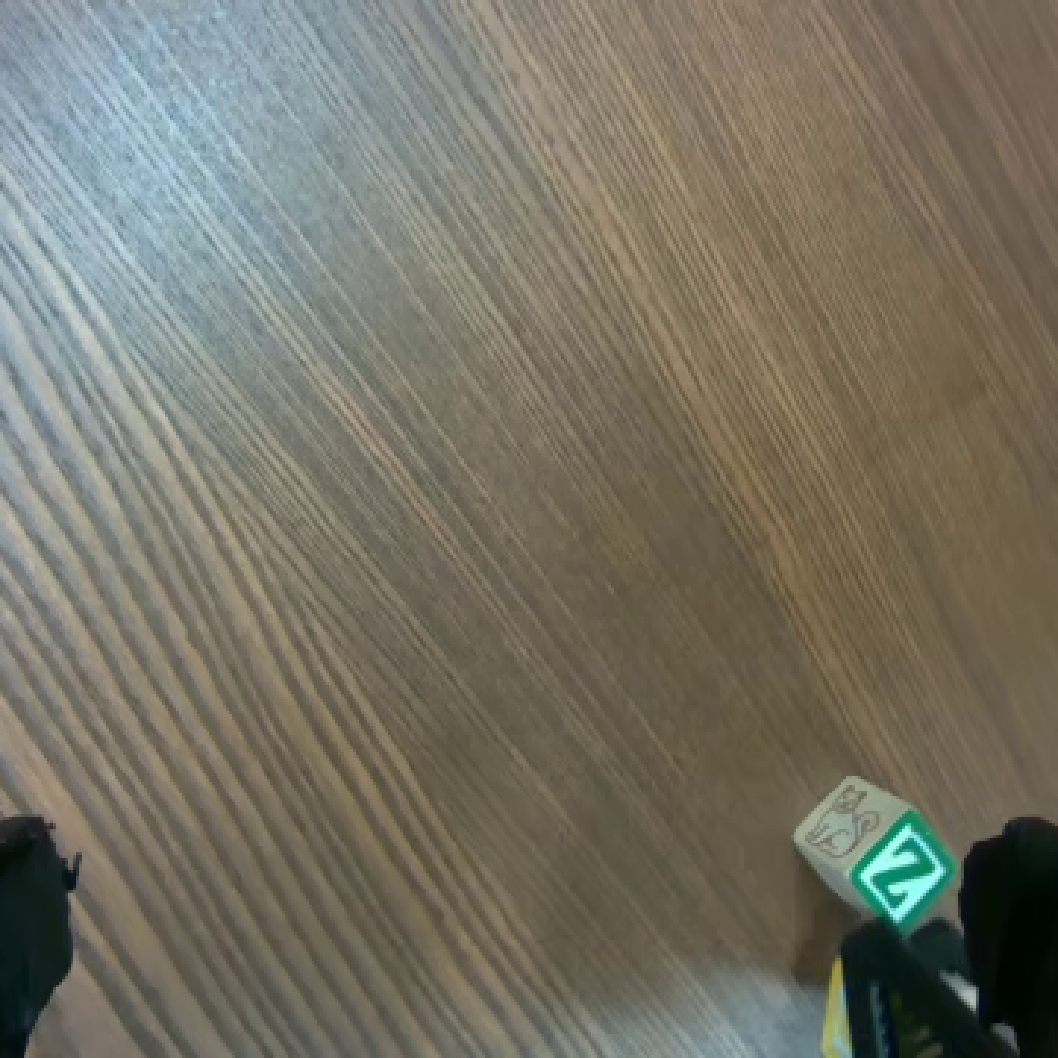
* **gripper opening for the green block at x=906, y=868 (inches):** 1.2
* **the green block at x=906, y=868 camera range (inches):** 11.3
